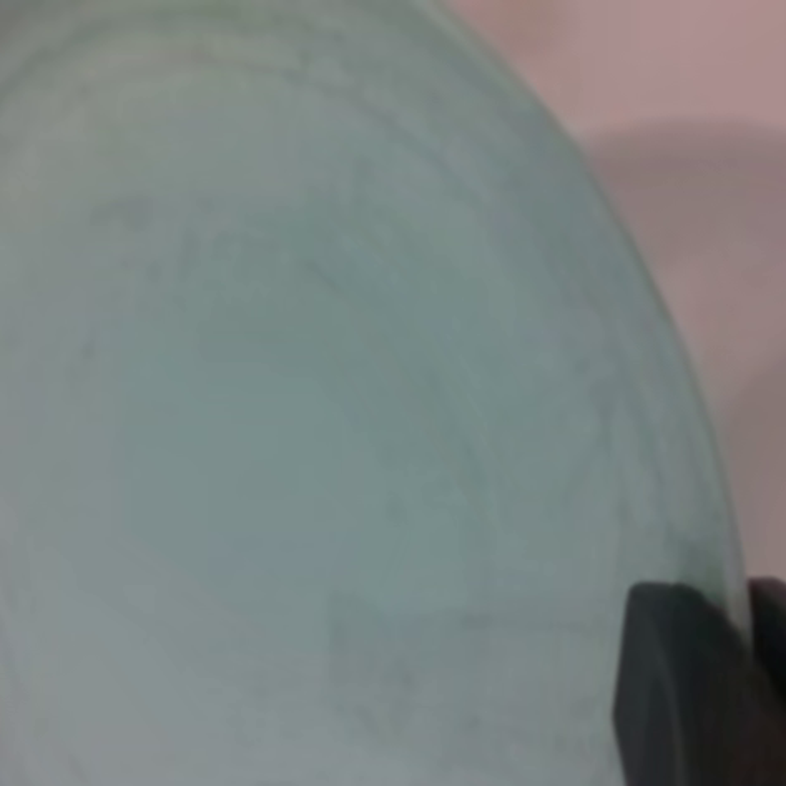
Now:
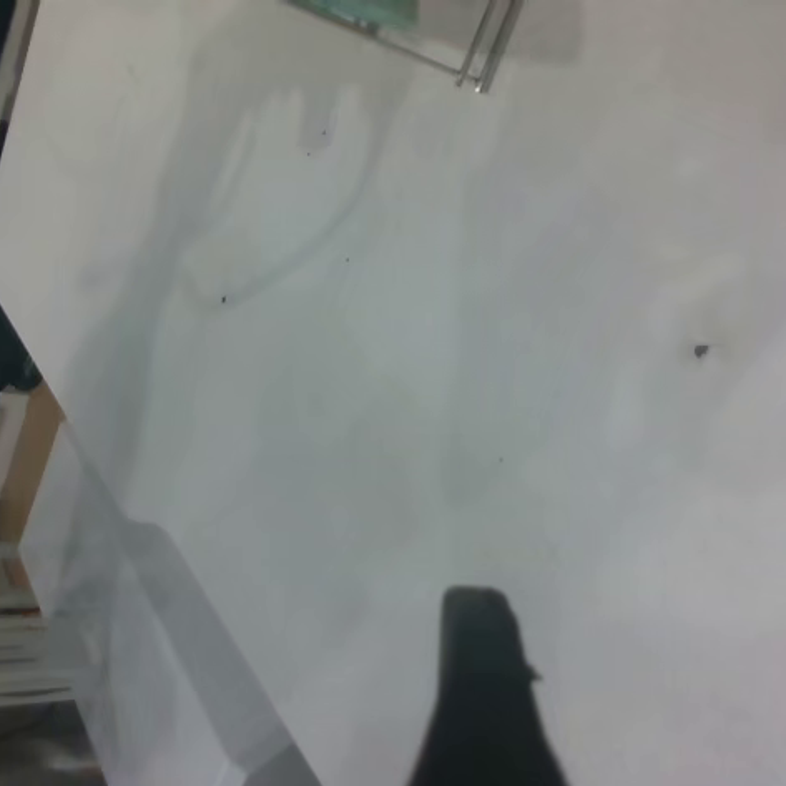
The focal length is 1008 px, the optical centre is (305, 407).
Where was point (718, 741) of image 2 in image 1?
out of view
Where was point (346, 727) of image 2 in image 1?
out of view
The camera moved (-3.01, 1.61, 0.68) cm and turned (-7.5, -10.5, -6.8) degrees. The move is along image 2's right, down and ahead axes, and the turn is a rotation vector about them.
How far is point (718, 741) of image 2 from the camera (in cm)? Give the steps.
Same point in image 1: out of view, so can't triangulate
Depth by eye ≈ 28.3 cm
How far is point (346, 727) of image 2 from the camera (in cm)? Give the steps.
Same point in image 1: out of view, so can't triangulate
Depth by eye ≈ 41.4 cm
